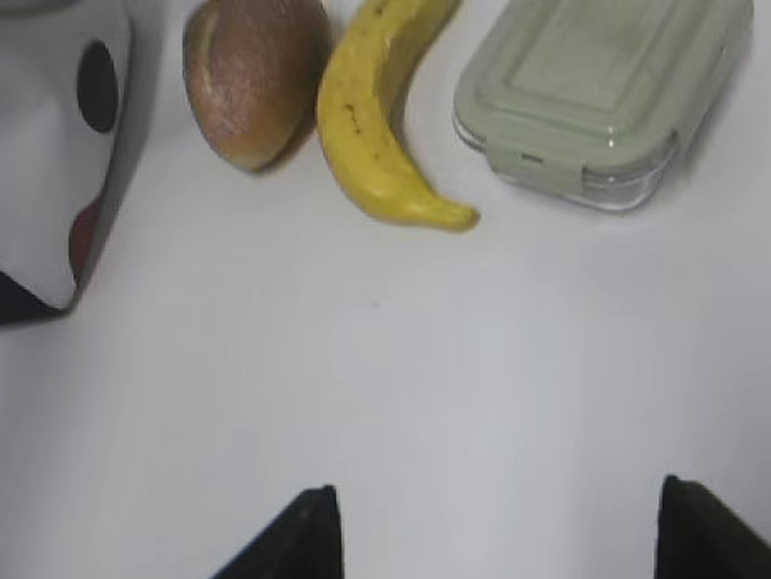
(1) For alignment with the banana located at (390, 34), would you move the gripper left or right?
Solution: Pretty sure it's left.
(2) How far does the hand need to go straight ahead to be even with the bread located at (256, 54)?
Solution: Close to 33.9 centimeters.
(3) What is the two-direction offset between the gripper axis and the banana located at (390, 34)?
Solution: Shift 4.8 centimeters to the left and 5.5 centimeters up.
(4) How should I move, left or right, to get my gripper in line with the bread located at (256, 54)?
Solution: Hmm, left.
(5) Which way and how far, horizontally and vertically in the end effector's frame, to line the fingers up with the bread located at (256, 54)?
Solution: To center the bread located at (256, 54) on the tool axis, the gripper moves 11.1 centimeters to the left and 4.7 centimeters up.
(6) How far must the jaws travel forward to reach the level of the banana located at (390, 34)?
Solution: Approx. 36.4 centimeters.
